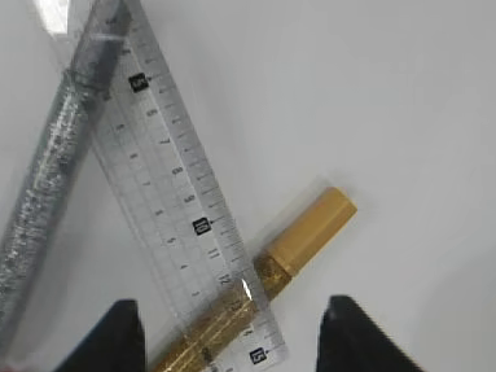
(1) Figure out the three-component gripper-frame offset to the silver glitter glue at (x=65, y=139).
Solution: 5.0 cm to the left, 0.3 cm up and 8.9 cm forward, gripper frame.
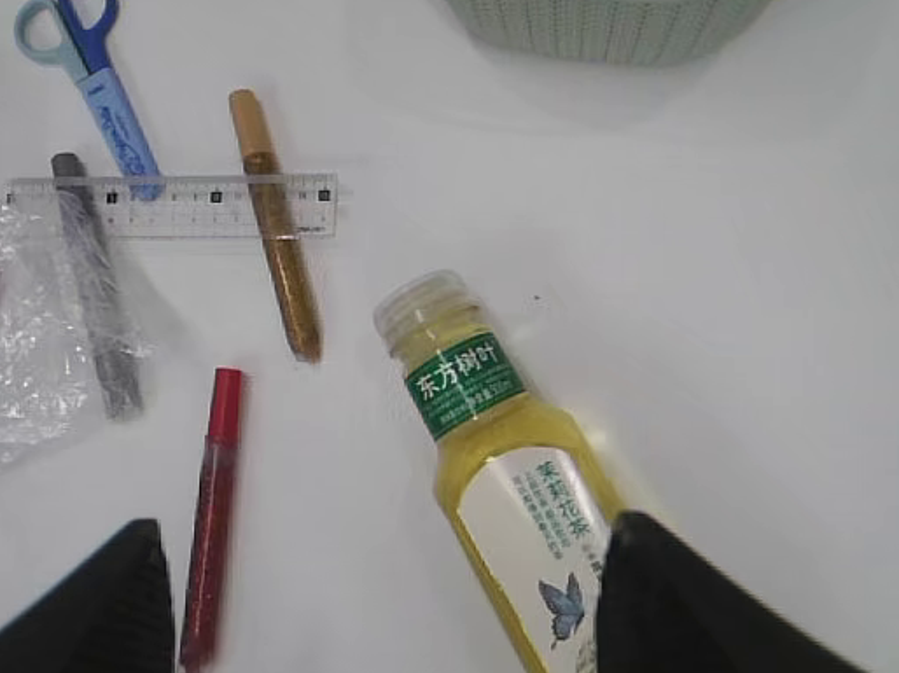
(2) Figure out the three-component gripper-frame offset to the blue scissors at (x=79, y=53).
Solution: 14.0 cm to the left, 3.5 cm up and 35.2 cm forward, gripper frame.
